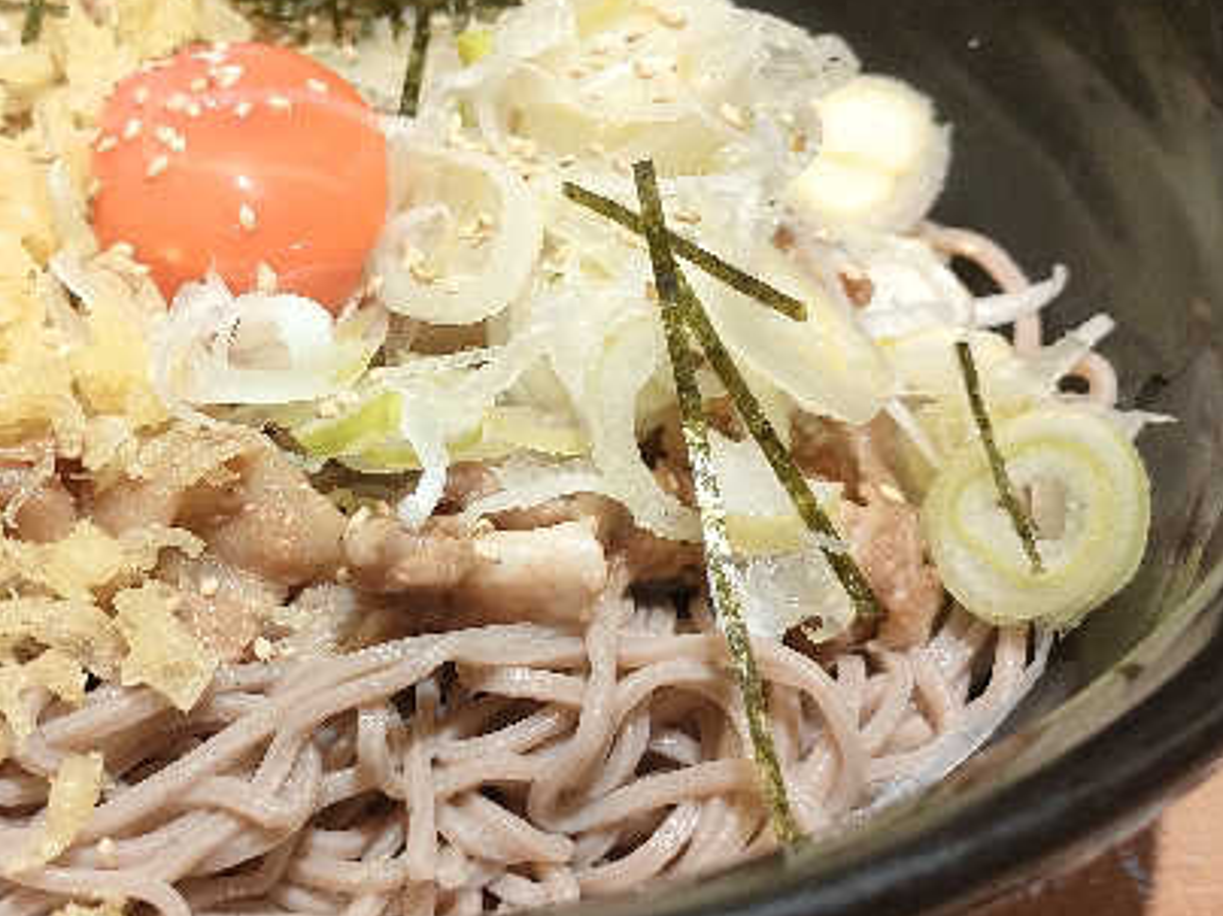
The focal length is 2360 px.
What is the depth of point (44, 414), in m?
0.231
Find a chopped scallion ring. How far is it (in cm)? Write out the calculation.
Pixel: (1066, 517)
Opposite edges: (948, 589), (1130, 444)
Size in pixels = √((1130 − 948)² + (589 − 444)²) = 233 px
True size ≈ 2.3 cm
Distance = focal length × true size ÷ size in pixels = 2360 × 2.3 ÷ 233 = 23.3 cm
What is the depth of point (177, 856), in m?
0.220
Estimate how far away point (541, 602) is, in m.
0.229
